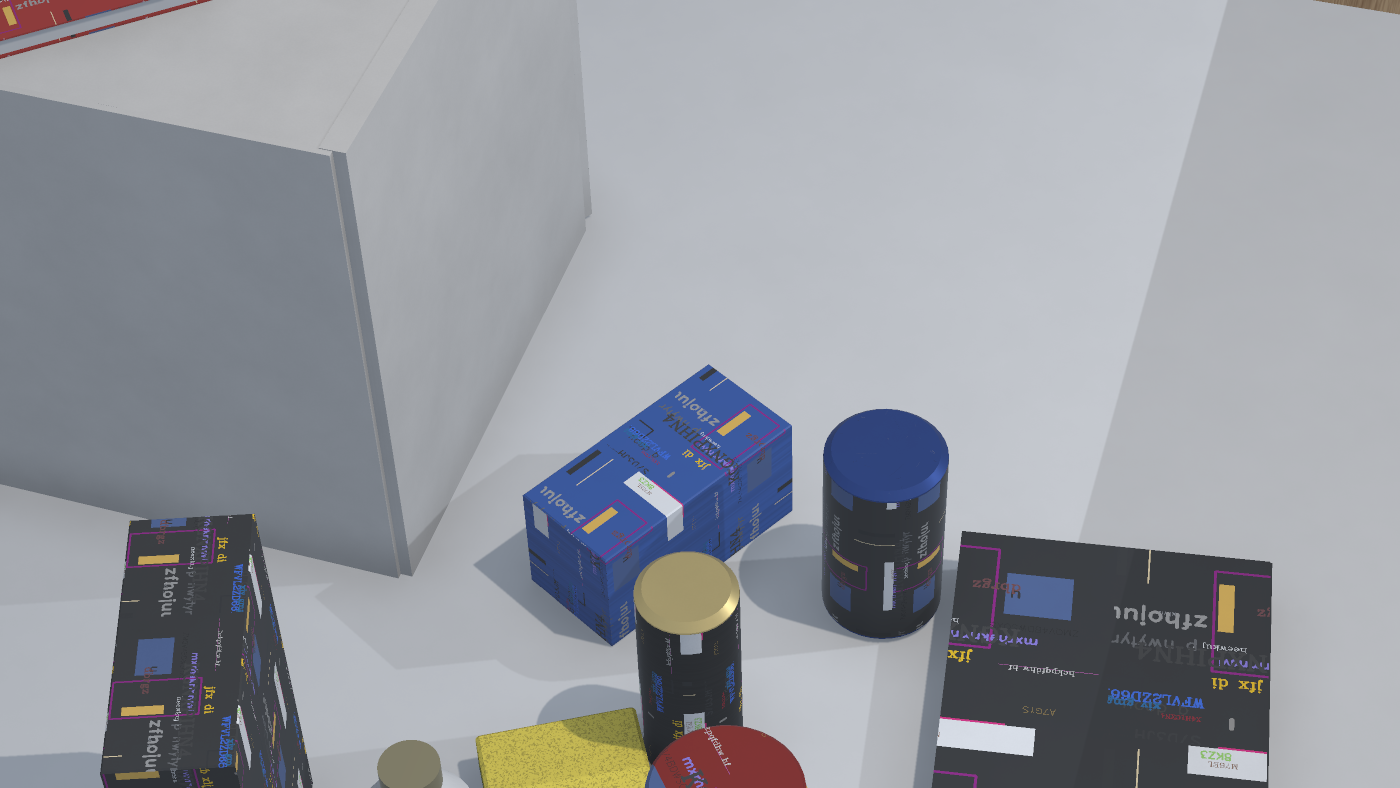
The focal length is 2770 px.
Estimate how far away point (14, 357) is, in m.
1.525
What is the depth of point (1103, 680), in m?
1.462
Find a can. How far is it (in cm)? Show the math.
Location: (883, 522)
Endpoints: (822, 522), (944, 525)
Span in pixels = √((944 − 822)² + (525 − 522)²) = 122 px
Real span ≈ 6.5 cm
Depth = focal length × real span / span in pixels = 2770 × 6.5 / 122 = 147.6 cm
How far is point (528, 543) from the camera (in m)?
1.534
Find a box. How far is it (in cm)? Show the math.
Location: (658, 497)
Endpoints: (544, 588), (775, 413)
Span in pixels = √((775 − 544)² + (588 − 413)²) = 290 px
Real span ≈ 16.1 cm
Depth = focal length × real span / span in pixels = 2770 × 16.1 / 290 = 153.8 cm
